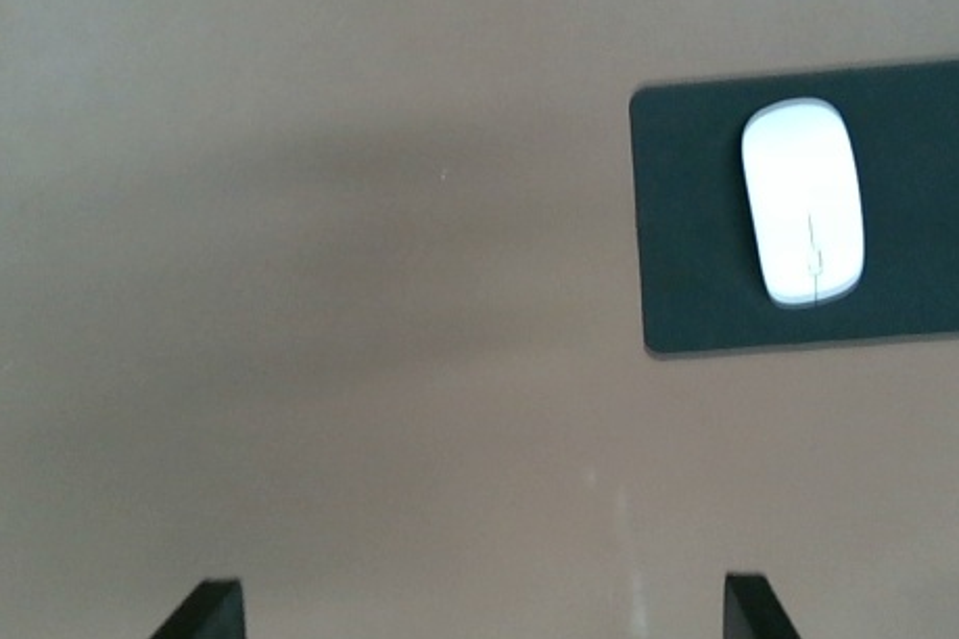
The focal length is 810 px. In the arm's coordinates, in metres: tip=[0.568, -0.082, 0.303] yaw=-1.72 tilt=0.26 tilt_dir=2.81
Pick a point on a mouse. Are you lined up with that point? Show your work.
Mouse: pixel (799, 166)
Going straight down, the gripper lands at: (545, 205)
Gap right in the image ≈ 0.137 m
Gap up in the image ≈ 0.025 m
Image right, in the arm's axes = (cos(yaw), sin(yaw)) = (cos(-1.72), sin(-1.72)) = (-0.149, -0.989)
Image up, in the arm's axes = (-sin(yaw), cos(yaw)) = (0.989, -0.149)
Move = gap right × image right + gap up × image up = 0.137 × (-0.149, -0.989) + 0.025 × (0.989, -0.149) = (0.004, -0.139) m
New position = tip + move = (0.568, -0.082) + (0.004, -0.139) = (0.572, -0.221) m
Distance to move = √(0.004² + (-0.139)²) = 0.139 m
Lined up (within 0.02 m)? 0.139 ≥ 0.02, so no
